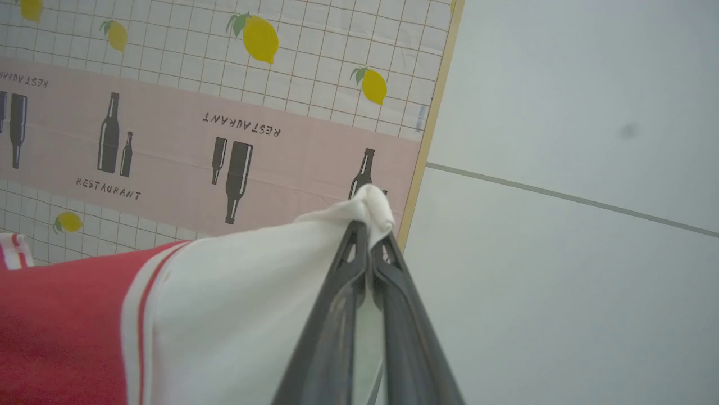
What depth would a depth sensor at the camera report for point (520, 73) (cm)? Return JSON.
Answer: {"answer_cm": 65.3}
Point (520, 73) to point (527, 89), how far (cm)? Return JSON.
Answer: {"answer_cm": 4.1}
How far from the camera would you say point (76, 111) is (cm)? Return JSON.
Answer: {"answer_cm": 61.0}
